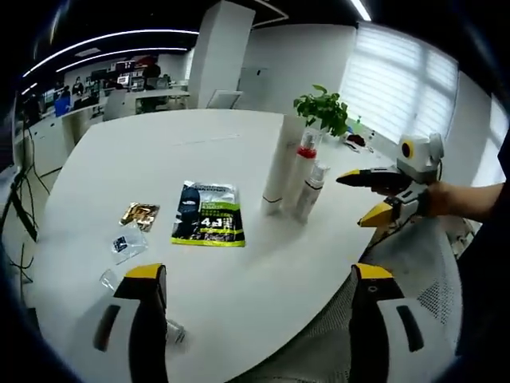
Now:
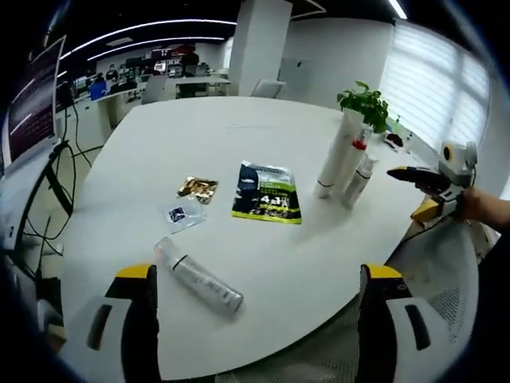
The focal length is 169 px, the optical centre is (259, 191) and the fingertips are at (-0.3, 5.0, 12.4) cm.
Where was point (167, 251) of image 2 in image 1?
[111, 284]
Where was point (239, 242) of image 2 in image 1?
[179, 270]
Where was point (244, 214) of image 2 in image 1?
[183, 240]
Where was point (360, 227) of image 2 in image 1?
[315, 240]
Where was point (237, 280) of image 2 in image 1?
[180, 310]
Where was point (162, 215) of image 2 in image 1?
[107, 245]
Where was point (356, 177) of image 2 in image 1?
[306, 188]
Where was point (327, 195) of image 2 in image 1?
[277, 210]
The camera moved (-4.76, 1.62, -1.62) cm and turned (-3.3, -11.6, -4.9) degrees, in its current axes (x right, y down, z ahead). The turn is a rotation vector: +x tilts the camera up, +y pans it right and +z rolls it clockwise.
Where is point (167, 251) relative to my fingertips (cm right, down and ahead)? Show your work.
Same point in image 1: (111, 284)
Lens distortion: too large to triangulate
Estimated depth ≈ 17.4 cm
Right of the camera ≈ -11.1 cm
Down from the camera ≈ 7.3 cm
Offset = (right, down, depth) - fingertips = (-11.1, 7.3, 17.4) - (-0.3, 5.0, 12.4) = (-10.8, 2.3, 5.0) cm
Between the fingers? no
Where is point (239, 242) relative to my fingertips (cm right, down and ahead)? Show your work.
Same point in image 1: (179, 270)
Lens distortion: too large to triangulate
Estimated depth ≈ 23.6 cm
Right of the camera ≈ -2.8 cm
Down from the camera ≈ 7.4 cm
Offset = (right, down, depth) - fingertips = (-2.8, 7.4, 23.6) - (-0.3, 5.0, 12.4) = (-2.5, 2.4, 11.2) cm
Between the fingers? no
